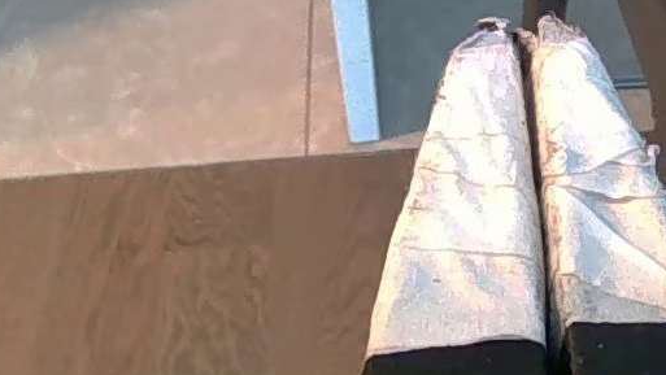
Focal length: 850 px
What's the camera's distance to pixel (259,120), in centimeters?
117.9 cm
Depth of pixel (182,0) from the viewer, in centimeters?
135.7 cm
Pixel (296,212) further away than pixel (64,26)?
nope
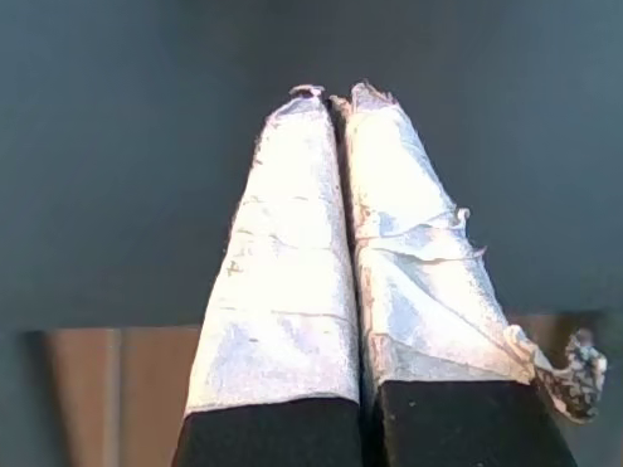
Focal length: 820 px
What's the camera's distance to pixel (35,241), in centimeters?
31.0 cm
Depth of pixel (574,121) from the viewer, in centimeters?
28.3 cm
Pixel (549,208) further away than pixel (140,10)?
yep
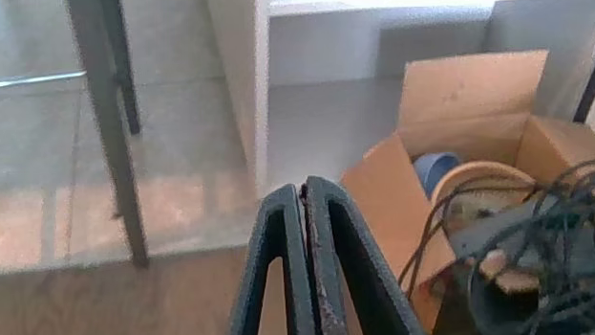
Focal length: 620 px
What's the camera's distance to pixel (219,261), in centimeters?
110.3 cm
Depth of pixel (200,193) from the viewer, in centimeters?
124.1 cm
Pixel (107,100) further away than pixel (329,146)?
nope
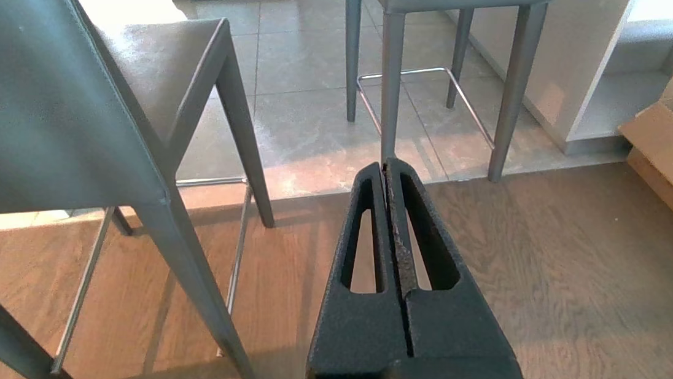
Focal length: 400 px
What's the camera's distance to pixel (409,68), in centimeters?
170.9 cm
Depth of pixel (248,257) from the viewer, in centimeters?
102.9 cm
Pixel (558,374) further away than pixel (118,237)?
nope
